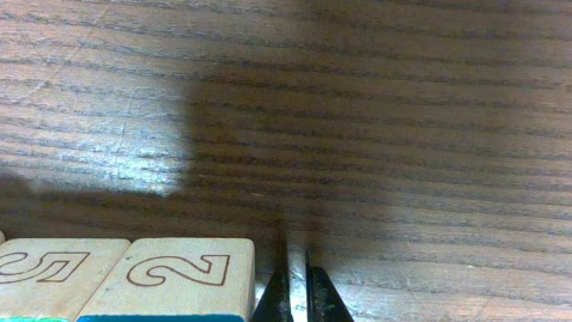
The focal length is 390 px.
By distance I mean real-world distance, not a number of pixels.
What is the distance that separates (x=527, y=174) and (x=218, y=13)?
0.273 feet

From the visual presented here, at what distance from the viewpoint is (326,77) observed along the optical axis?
0.088 meters

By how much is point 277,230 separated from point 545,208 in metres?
0.069

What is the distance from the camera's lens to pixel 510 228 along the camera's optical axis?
9.8 cm

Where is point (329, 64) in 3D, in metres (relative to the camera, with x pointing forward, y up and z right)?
(0.087, 0.022, 0.010)

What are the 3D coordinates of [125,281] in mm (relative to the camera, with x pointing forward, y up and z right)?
(78, -24, -32)

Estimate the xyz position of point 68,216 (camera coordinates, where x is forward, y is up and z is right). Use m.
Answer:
(0.094, -0.013, -0.052)

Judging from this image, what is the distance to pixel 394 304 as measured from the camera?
0.337 feet

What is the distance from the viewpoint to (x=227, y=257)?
0.290 feet

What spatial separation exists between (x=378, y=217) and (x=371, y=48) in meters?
0.041

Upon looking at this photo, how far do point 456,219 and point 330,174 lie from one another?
0.114 ft

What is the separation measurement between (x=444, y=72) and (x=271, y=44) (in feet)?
0.131

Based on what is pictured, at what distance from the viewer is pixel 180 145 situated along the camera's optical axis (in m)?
0.090

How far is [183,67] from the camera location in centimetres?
8.6

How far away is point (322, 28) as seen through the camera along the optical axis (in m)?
0.085

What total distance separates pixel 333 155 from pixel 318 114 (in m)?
0.010

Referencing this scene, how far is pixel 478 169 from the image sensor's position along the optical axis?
0.310 ft

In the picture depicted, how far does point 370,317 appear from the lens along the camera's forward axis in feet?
0.339
